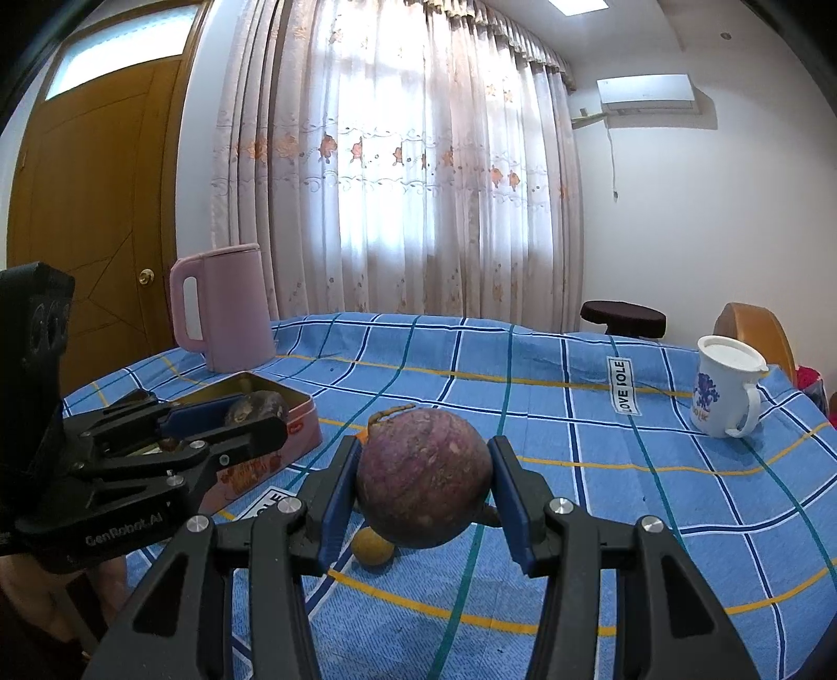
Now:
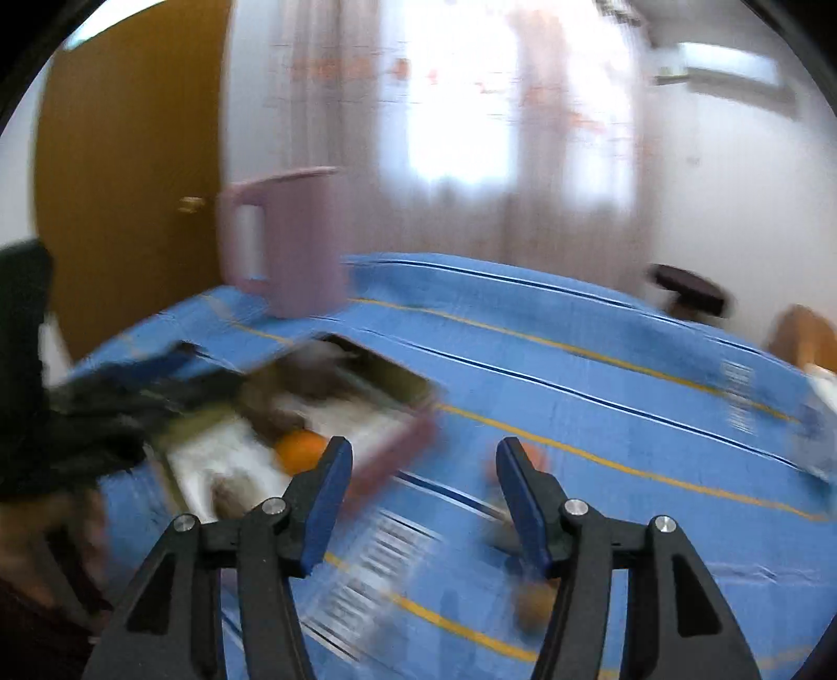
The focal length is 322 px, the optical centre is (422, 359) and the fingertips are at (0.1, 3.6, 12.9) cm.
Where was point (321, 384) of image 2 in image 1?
[234, 413]
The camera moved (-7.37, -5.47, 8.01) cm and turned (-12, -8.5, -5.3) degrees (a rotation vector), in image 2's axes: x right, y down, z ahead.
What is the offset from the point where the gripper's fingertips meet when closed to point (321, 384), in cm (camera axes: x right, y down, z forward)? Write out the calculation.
Same point in image 1: (234, 413)
Lens distortion: too large to triangulate
Depth by eye ≈ 28.2 cm
Right of the camera ≈ -9.1 cm
Down from the camera ≈ 2.2 cm
From the fingertips = (right, down, depth) − fingertips = (-9.1, 2.2, 28.2) − (0.1, 3.6, 12.9) = (-9.2, -1.4, 15.3) cm
Between the fingers? no
